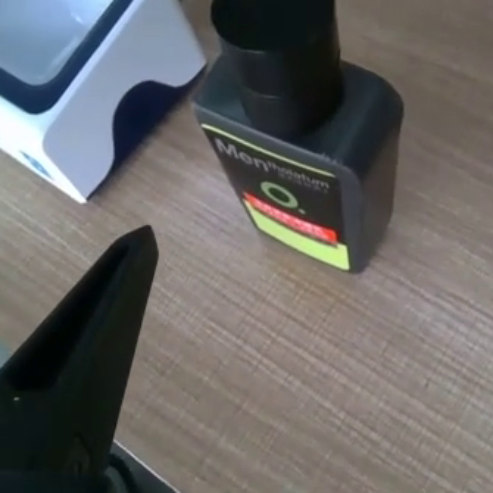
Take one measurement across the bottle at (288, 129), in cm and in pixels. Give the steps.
Real size ≈ 6.2 cm
Endpoints: (198, 118), (396, 143)
Size in pixels = sqrt((396 - 198)^2 + (143 - 118)^2) = 200 px
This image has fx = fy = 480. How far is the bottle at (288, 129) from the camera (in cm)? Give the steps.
Depth = focal length * real size / size in pixels = 480 * 6.2 / 200 = 14.9 cm
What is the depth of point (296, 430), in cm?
20.9
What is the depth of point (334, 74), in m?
0.129
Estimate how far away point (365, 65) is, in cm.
26.9
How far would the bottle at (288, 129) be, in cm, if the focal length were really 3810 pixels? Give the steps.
Depth = focal length * real size / size in pixels = 3810 * 6.2 / 200 = 118.1 cm
